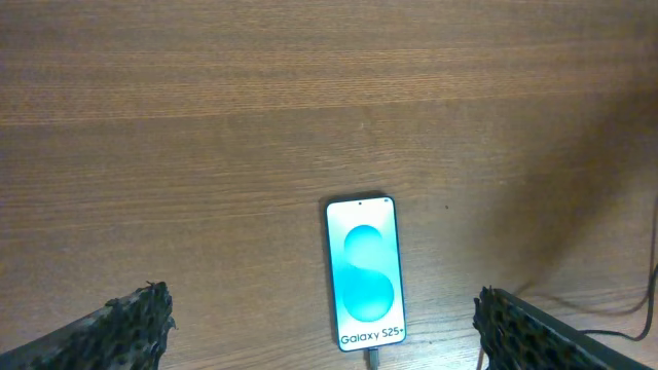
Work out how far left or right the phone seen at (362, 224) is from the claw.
35 millimetres right

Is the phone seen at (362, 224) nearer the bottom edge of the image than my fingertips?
no

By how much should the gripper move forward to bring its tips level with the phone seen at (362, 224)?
228 millimetres

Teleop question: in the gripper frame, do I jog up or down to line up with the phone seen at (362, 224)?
down

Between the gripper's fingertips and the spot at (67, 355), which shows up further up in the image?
the gripper's fingertips

